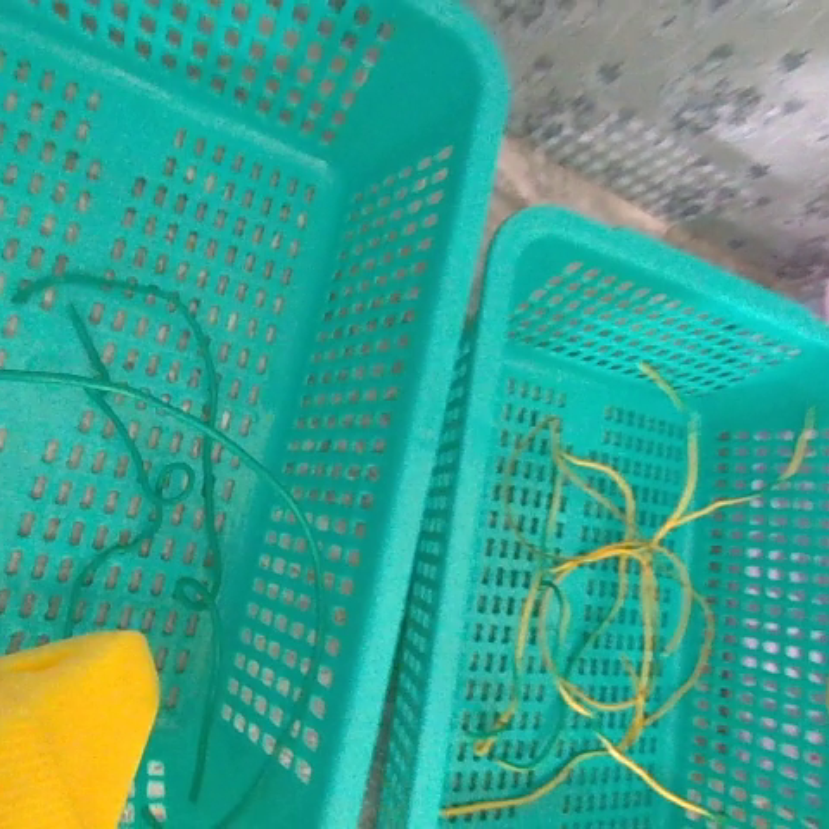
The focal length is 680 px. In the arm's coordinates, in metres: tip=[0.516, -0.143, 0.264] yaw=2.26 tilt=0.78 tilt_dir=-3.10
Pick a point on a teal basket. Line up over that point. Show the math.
Teal basket: at (586, 301)
Spot straight below the gripper: (216, 564)
Offset right in the picture: about 0.159 m
Offset up in the picture: about 0.128 m
Picture right, in the arm's axes = (cos(yaw), sin(yaw)) = (cos(2.26), sin(2.26)) = (-0.636, 0.772)
Picture up, in the arm's axes = (-sin(yaw), cos(yaw)) = (-0.772, -0.636)
Move = offset right * picture right + offset up * picture up = 0.159 * (-0.636, 0.772) + 0.128 * (-0.772, -0.636) = (-0.200, 0.041) m
New position = tip + move = (0.516, -0.143) + (-0.200, 0.041) = (0.316, -0.102) m
Distance to move = sqrt((-0.200)^2 + 0.041^2) = 0.204 m
Already lined up (within 0.02 m)? 0.204 >= 0.02, so no
